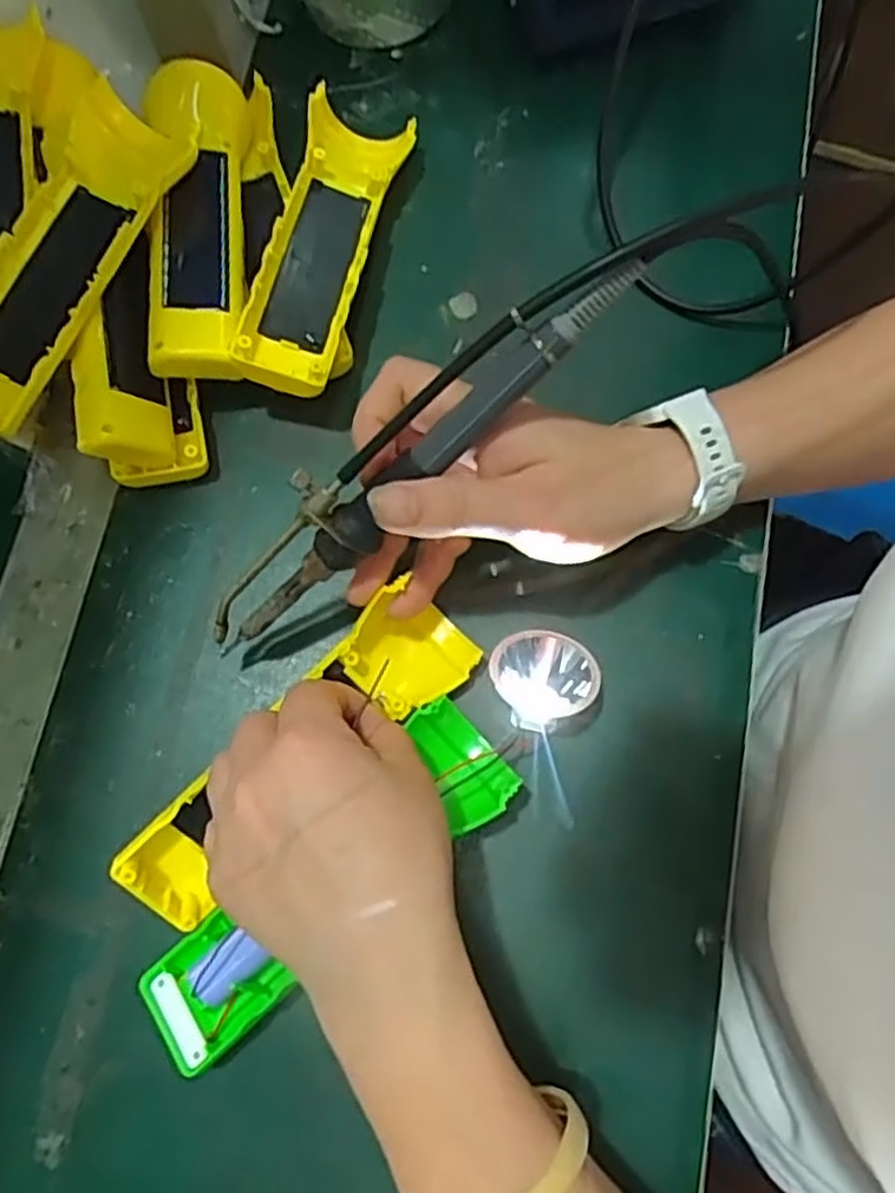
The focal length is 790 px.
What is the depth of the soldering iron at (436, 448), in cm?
28.1
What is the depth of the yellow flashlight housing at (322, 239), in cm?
37.6
